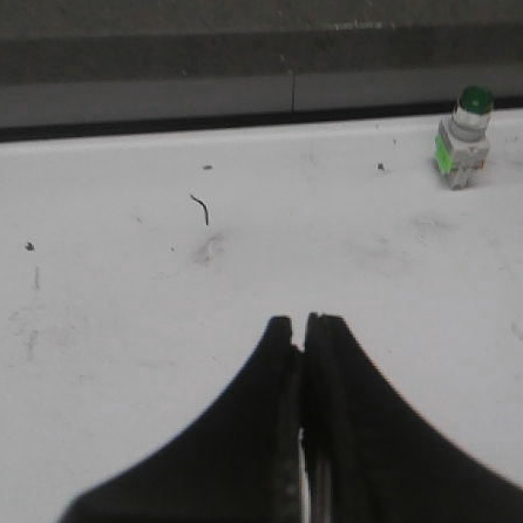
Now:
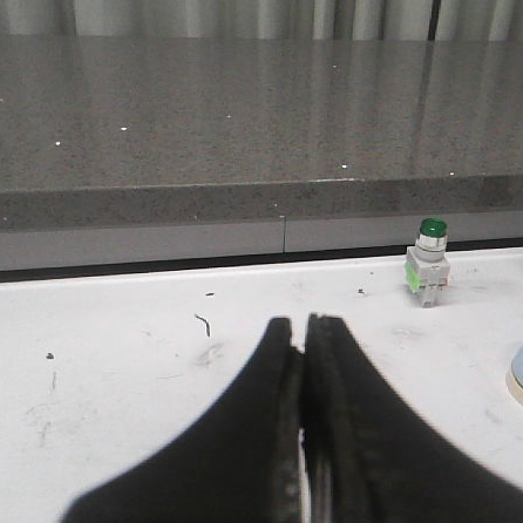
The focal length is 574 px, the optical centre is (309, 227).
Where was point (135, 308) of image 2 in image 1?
[122, 185]
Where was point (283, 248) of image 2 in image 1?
[291, 106]
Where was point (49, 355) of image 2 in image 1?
[29, 246]
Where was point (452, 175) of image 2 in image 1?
[505, 19]
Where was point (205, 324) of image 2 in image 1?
[203, 208]
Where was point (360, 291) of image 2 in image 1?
[380, 166]
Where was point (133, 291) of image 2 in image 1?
[118, 160]
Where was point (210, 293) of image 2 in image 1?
[207, 166]
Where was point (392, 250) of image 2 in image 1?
[422, 109]
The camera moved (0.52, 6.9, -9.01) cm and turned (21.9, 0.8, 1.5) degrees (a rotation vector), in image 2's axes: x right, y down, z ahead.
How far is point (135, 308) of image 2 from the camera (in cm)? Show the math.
Match in image 1: (122, 185)
Lens distortion: small
With the camera's turn undone = (122, 185) rotated by (-21.9, -0.8, -1.5) degrees = (106, 416)
Parallax in y = 416 - 308 = 108 px
Pixels from centre = 416 - 227 = 189 px
Depth = (focal length * move down - pixels from centre * move ahead) / parallax = (574 * 6.9 - 189 * (-9.01)) / 108 = (3960.6 - (-1702.89)) / 108 = 5663.49 / 108 = 52.4 cm
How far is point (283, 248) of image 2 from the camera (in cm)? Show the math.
Match in image 1: (291, 106)
Lens distortion: small
With the camera's turn undone = (291, 106) rotated by (-21.9, -0.8, -1.5) degrees = (283, 329)
Parallax in y = 329 - 248 = 81 px
Pixels from centre = 329 - 227 = 102 px
Depth = (focal length * move down - pixels from centre * move ahead) / parallax = (574 * 6.9 - 102 * (-9.01)) / 81 = (3960.6 - (-919.02)) / 81 = 4879.62 / 81 = 60.2 cm
